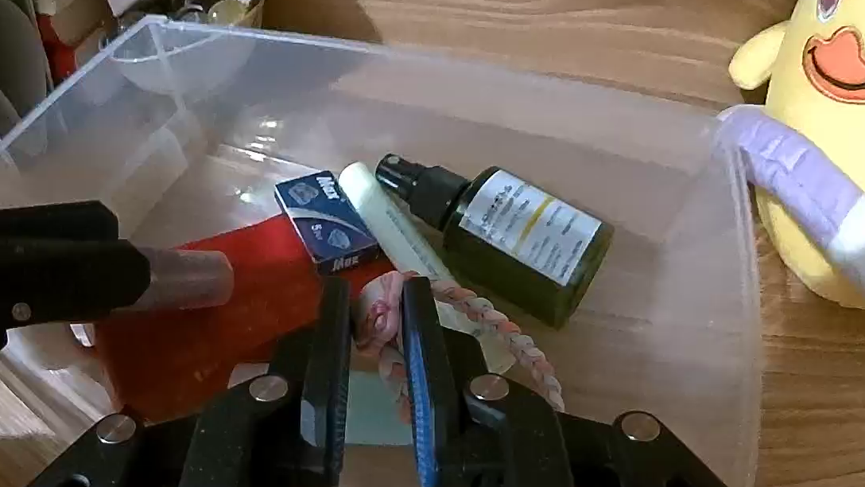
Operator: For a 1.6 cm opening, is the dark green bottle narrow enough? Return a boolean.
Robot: false
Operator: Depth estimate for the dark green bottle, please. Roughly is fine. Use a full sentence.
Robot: The dark green bottle sits 15 cm from the camera.
